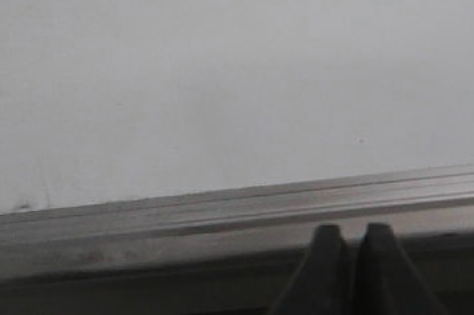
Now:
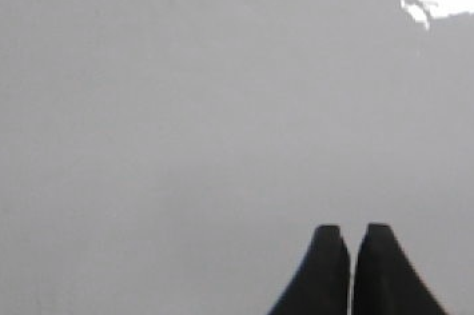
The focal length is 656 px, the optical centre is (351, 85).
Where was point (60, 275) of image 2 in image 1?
[63, 152]
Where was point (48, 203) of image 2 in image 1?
[42, 80]
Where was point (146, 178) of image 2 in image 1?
[140, 48]
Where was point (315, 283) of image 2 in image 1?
on the gripper
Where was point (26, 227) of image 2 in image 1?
[21, 106]
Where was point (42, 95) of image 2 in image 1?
out of view
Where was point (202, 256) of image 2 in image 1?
[207, 124]
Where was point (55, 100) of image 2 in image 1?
out of view
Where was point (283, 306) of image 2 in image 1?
on the gripper
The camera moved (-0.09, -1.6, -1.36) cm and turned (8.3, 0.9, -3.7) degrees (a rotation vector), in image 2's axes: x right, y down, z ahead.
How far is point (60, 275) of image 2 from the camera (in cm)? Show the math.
In image 1: (63, 152)
Lens distortion: small
Without the rotation = (63, 152) rotated by (-8.3, -0.9, 3.7) degrees = (37, 231)
Parallax in y = 231 - 275 = -44 px
Pixels from centre = 231 - 85 = 146 px
Depth = (focal length × move down - pixels from centre × move ahead) / parallax = (656 × (-1.6) - 146 × (-1.36)) / (-44) = (-1049.6 - (-198.56)) / (-44) = -851.04 / (-44) = 19.3 cm
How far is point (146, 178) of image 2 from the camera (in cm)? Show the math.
In image 1: (140, 48)
Lens distortion: small
Without the rotation = (140, 48) rotated by (-8.3, -0.9, 3.7) degrees = (128, 129)
Parallax in y = 129 - 178 = -49 px
Pixels from centre = 129 - 85 = 44 px
Depth = (focal length × move down - pixels from centre × move ahead) / parallax = (656 × (-1.6) - 44 × (-1.36)) / (-49) = (-1049.6 - (-59.84)) / (-49) = -989.76 / (-49) = 20.2 cm
